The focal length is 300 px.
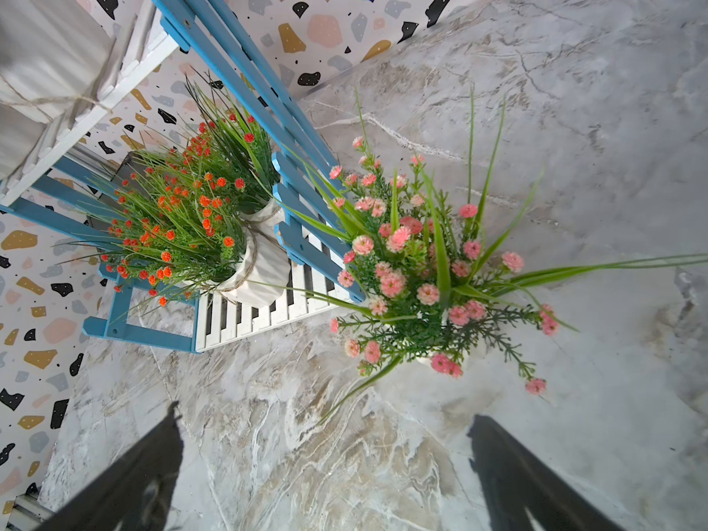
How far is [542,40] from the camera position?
0.39 m

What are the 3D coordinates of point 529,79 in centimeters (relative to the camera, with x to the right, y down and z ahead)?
(21.0, -21.0, 37.9)

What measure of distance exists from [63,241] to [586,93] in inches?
41.00

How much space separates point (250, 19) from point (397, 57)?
25.9cm

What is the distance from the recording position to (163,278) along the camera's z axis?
0.30m

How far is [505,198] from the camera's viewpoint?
34.2 centimetres

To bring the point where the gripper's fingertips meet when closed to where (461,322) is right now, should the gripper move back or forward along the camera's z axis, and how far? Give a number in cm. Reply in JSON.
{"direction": "forward", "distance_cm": 7.6}

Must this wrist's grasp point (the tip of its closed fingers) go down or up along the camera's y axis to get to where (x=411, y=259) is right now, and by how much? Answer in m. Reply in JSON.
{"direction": "up", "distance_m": 0.053}

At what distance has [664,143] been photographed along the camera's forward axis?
0.981ft

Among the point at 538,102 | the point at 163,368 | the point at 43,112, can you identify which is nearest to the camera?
the point at 43,112

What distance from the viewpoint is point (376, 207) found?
173 mm

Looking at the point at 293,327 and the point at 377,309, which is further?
the point at 293,327

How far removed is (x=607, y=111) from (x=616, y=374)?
0.802 ft

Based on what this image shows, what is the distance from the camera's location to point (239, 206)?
34.8 cm

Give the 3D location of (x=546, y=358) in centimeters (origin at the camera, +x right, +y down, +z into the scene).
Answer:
(16.8, 7.6, 27.9)

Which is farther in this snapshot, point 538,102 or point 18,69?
point 538,102

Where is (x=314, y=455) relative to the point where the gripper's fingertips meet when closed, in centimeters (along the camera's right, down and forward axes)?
(-3.7, 15.0, 23.9)

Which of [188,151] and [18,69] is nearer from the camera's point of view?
[18,69]

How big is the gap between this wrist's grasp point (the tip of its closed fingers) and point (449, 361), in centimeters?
10.2

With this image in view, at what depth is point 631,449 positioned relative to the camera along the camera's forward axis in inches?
9.48

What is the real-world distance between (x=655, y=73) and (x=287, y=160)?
0.37 meters

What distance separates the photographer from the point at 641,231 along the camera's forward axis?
0.928 feet

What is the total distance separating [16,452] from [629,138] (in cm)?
111.8

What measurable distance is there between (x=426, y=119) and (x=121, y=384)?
68.4 centimetres

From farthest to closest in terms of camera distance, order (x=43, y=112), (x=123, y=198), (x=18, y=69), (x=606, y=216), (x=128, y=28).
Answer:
(x=123, y=198) → (x=606, y=216) → (x=128, y=28) → (x=43, y=112) → (x=18, y=69)

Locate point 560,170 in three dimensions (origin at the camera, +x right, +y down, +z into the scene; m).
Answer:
(0.211, -0.092, 0.328)

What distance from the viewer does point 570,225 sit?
1.008ft
